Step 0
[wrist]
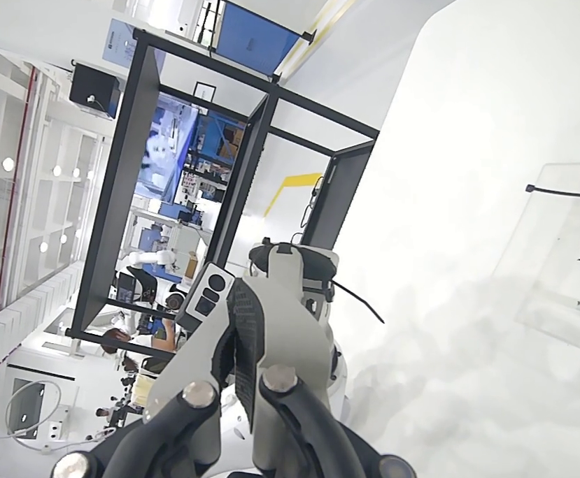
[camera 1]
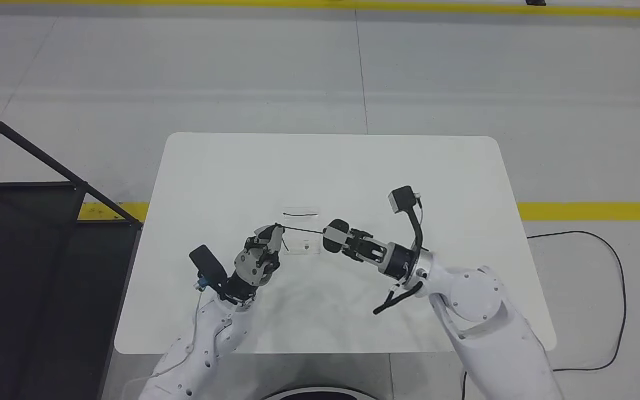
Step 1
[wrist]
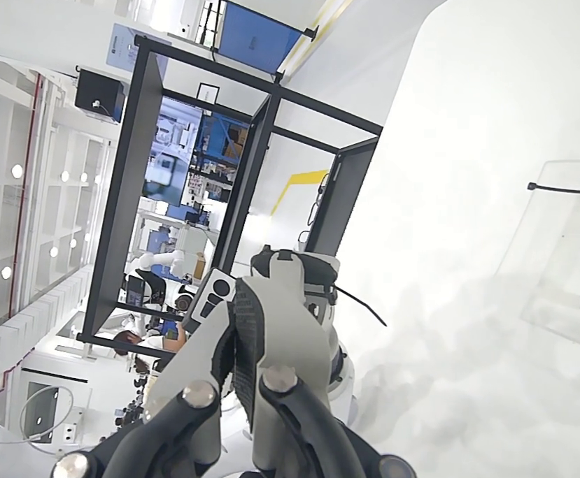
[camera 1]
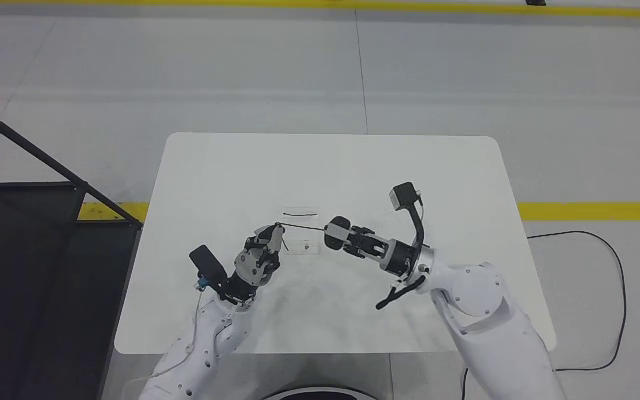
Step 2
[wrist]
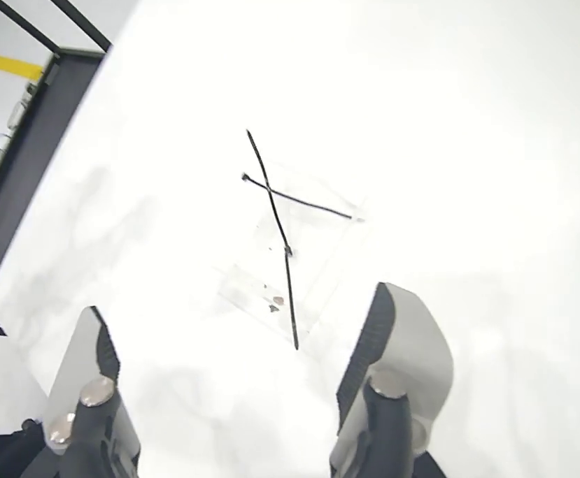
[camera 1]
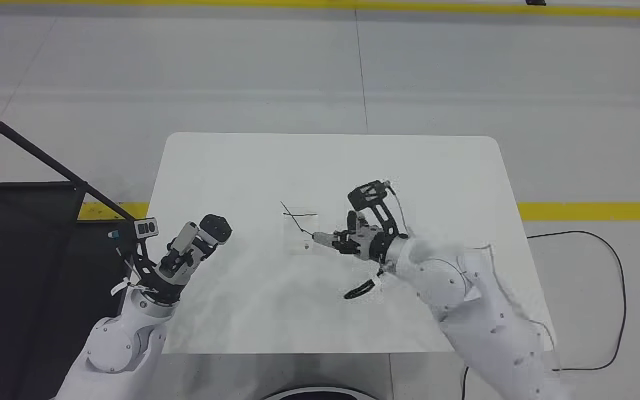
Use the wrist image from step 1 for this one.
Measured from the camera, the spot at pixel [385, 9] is 8.1 ft away.
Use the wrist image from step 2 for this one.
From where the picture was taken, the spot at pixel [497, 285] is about 0.8 ft away.
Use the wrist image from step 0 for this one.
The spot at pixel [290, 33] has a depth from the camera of 13.0 ft.
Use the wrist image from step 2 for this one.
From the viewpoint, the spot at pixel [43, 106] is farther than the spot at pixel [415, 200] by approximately 2.0 ft.
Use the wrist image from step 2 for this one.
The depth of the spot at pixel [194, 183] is 1.2 ft.
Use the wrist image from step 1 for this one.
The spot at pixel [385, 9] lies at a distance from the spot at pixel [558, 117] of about 8.6 ft.
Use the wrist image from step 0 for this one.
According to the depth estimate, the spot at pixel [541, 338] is 0.9 ft from the camera.
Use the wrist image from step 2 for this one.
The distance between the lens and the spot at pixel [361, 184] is 0.9 ft.
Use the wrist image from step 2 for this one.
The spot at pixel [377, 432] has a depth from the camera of 0.2 ft.
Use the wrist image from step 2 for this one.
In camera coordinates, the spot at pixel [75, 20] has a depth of 2.2 ft.
